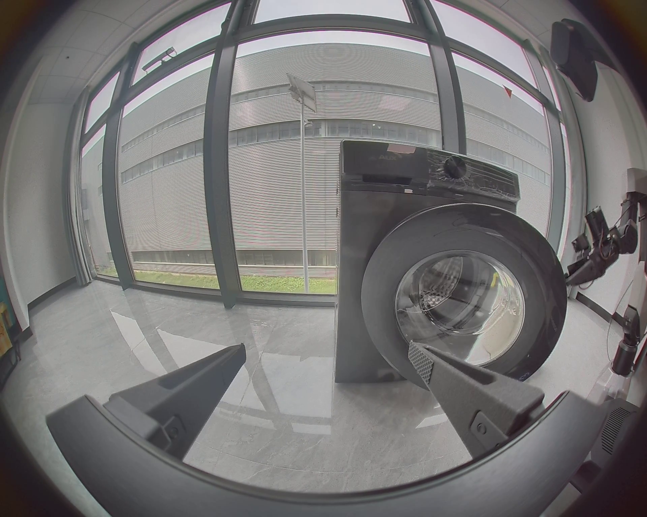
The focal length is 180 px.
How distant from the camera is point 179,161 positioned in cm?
96.6

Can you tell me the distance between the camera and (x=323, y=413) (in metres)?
0.50

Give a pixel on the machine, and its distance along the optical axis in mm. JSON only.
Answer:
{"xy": [404, 202], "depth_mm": 386}

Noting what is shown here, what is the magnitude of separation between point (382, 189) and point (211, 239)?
1.03 meters

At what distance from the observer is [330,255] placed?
3.724 ft

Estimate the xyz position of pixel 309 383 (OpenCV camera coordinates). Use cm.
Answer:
(-5.6, 51.2, 62.2)

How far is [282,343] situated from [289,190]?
878mm

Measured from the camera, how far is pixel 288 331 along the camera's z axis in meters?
0.94

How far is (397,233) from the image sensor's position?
380mm

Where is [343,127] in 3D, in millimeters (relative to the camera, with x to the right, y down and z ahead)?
(120, -775, 879)

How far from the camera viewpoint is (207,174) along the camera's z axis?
2.800 feet

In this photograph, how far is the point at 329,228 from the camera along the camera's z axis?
1079 mm

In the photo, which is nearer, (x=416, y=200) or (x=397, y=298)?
(x=416, y=200)

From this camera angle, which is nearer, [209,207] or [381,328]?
[381,328]

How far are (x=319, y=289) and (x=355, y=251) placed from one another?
2.684 feet

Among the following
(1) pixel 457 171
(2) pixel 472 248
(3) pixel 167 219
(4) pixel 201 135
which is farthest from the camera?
(3) pixel 167 219

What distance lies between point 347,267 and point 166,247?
62.21 inches

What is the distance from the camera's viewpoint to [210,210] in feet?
3.02
